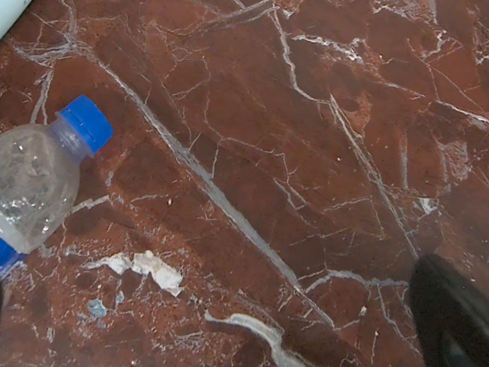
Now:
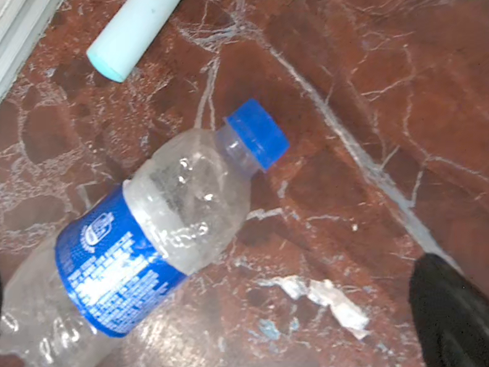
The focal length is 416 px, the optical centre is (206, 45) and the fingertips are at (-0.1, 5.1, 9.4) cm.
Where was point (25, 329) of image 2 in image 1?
out of view
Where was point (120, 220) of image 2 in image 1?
out of view
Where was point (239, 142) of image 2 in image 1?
[70, 130]
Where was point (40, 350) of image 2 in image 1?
out of view
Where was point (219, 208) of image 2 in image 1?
[49, 181]
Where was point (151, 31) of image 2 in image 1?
out of view
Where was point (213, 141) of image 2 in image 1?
[46, 130]
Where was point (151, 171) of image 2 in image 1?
out of view
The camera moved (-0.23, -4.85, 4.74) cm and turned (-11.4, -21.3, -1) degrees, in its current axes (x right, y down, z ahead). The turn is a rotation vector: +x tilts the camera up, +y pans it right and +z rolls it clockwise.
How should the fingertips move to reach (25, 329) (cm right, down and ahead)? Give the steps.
Same point in image 1: out of view, so can't triangulate
Depth ≈ 18.0 cm
Right of the camera ≈ -7.8 cm
Down from the camera ≈ 11.5 cm
From the fingertips = (right, down, depth) − fingertips = (-7.8, 11.5, 18.0) − (-0.1, 5.1, 9.4) = (-7.7, 6.4, 8.6) cm
Would the fingertips close on that exact spot? no
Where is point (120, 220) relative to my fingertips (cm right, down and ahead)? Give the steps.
Same point in image 1: out of view, so can't triangulate
Depth ≈ 18.2 cm
Right of the camera ≈ -3.7 cm
Down from the camera ≈ 7.2 cm
From the fingertips = (right, down, depth) − fingertips = (-3.7, 7.2, 18.2) − (-0.1, 5.1, 9.4) = (-3.6, 2.1, 8.8) cm
Would the fingertips close on that exact spot? no
